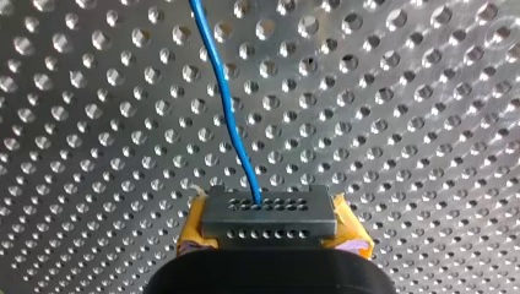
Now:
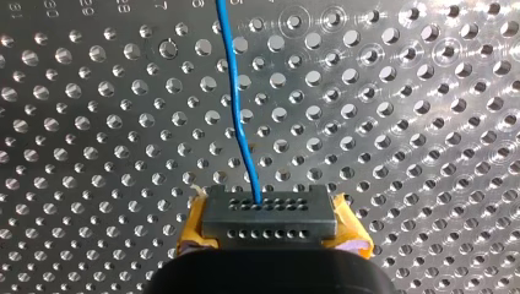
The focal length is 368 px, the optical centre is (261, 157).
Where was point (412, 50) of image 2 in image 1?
out of view
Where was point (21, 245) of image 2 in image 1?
out of view
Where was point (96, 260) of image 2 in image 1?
out of view
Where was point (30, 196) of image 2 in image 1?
out of view
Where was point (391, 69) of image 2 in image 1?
out of view
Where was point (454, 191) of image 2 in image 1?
out of view
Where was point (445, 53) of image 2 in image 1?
out of view
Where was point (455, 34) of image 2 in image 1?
out of view
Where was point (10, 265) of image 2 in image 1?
out of view
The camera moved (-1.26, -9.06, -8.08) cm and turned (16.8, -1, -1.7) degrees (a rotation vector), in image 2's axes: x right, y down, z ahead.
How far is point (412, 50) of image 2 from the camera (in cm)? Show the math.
In image 1: out of view, so can't triangulate
Estimated depth ≈ 19.8 cm
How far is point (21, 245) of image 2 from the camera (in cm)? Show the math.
In image 1: out of view, so can't triangulate
Estimated depth ≈ 27.1 cm
